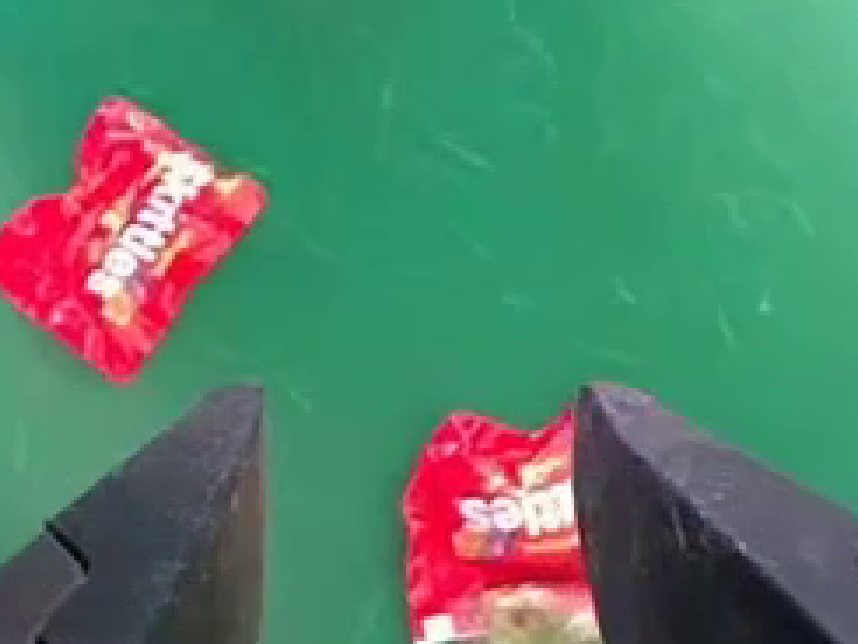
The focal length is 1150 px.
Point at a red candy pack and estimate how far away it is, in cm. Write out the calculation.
Location: (110, 246)
Endpoints: (47, 327), (188, 144)
Apparent size = √((188 − 47)² + (327 − 144)²) = 231 px
Real size ≈ 7.7 cm
Distance from the camera = focal length × real size ÷ apparent size = 1150 × 7.7 ÷ 231 = 38.3 cm
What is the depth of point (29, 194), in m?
0.40
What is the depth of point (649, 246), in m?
0.38
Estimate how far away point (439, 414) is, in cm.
36.9
